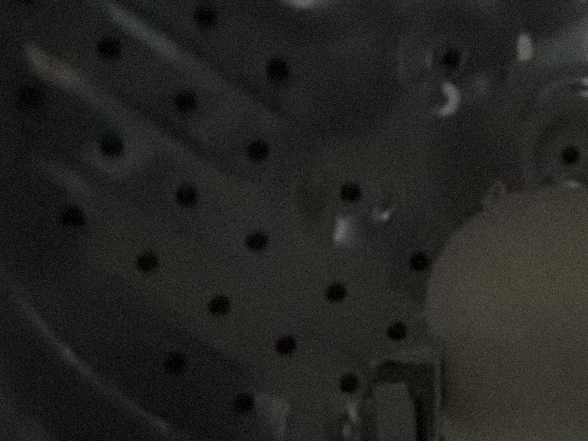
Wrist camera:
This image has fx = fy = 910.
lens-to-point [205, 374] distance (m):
0.29
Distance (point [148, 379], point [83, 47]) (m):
0.10
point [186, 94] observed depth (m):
0.26
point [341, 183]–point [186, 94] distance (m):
0.05
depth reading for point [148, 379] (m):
0.29
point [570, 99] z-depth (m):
0.27
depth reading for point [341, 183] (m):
0.27
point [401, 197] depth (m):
0.27
